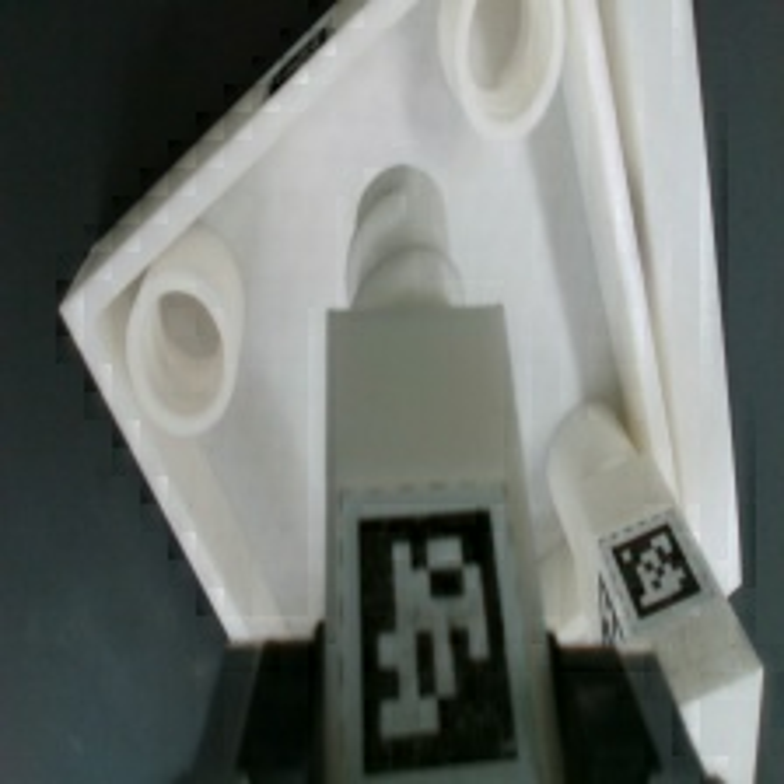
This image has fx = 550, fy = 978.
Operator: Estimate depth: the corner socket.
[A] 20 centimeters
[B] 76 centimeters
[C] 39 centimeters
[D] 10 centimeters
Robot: [A] 20 centimeters
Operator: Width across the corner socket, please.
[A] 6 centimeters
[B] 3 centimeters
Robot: [B] 3 centimeters
